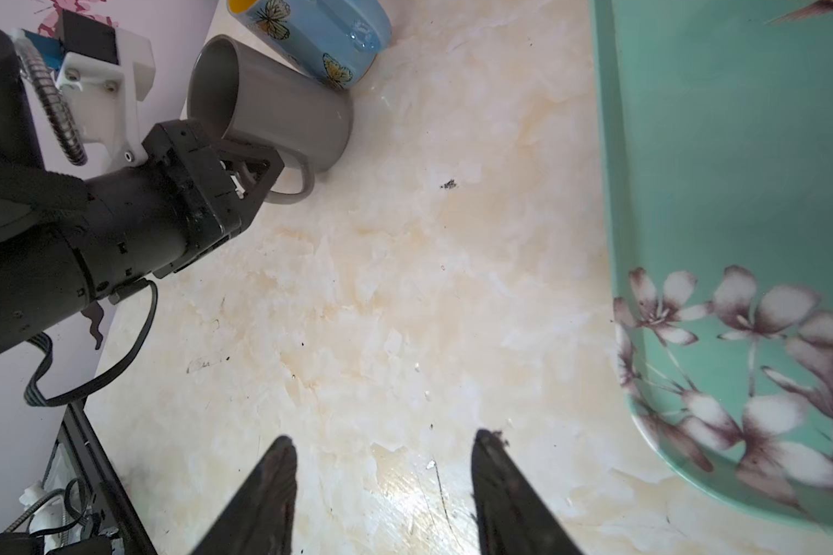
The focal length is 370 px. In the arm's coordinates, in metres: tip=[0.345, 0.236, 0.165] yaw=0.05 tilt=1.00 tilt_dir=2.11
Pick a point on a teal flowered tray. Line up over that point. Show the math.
Teal flowered tray: at (762, 107)
Where the gripper would land: (533, 418)
Offset right in the picture ≈ 0.130 m
Offset up in the picture ≈ 0.132 m
Picture right, in the arm's axes = (cos(yaw), sin(yaw)) = (cos(0.05), sin(0.05)) = (0.999, 0.050)
Picture up, in the arm's axes = (-sin(yaw), cos(yaw)) = (-0.050, 0.999)
Move = offset right × picture right + offset up × picture up = 0.130 × (0.999, 0.050) + 0.132 × (-0.050, 0.999) = (0.123, 0.138) m
Goal = tip + move = (0.345, 0.236) + (0.123, 0.138) = (0.468, 0.374) m
Length of the move = √(0.123² + 0.138²) = 0.185 m
Lined up before moving (within 0.02 m)? 0.185 ≥ 0.02, so no
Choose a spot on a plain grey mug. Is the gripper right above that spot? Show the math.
Plain grey mug: at (255, 102)
Where the gripper would land: (533, 418)
Offset right in the picture ≈ -0.140 m
Offset up in the picture ≈ 0.204 m
Picture right, in the arm's axes = (cos(yaw), sin(yaw)) = (cos(0.05), sin(0.05)) = (0.999, 0.050)
Picture up, in the arm's axes = (-sin(yaw), cos(yaw)) = (-0.050, 0.999)
Move = offset right × picture right + offset up × picture up = -0.140 × (0.999, 0.050) + 0.204 × (-0.050, 0.999) = (-0.150, 0.197) m
Goal = tip + move = (0.345, 0.236) + (-0.150, 0.197) = (0.195, 0.433) m
Length of the move = √((-0.150)² + 0.197²) = 0.248 m
Lined up (within 0.02 m)? 0.248 ≥ 0.02, so no
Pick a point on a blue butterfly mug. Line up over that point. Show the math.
Blue butterfly mug: at (299, 0)
Where the gripper would land: (533, 418)
Offset right in the picture ≈ -0.103 m
Offset up in the picture ≈ 0.280 m
Picture right, in the arm's axes = (cos(yaw), sin(yaw)) = (cos(0.05), sin(0.05)) = (0.999, 0.050)
Picture up, in the arm's axes = (-sin(yaw), cos(yaw)) = (-0.050, 0.999)
Move = offset right × picture right + offset up × picture up = -0.103 × (0.999, 0.050) + 0.280 × (-0.050, 0.999) = (-0.117, 0.275) m
Goal = tip + move = (0.345, 0.236) + (-0.117, 0.275) = (0.228, 0.511) m
Length of the move = √((-0.117)² + 0.275²) = 0.299 m
Lined up before moving (within 0.02 m)? 0.299 ≥ 0.02, so no
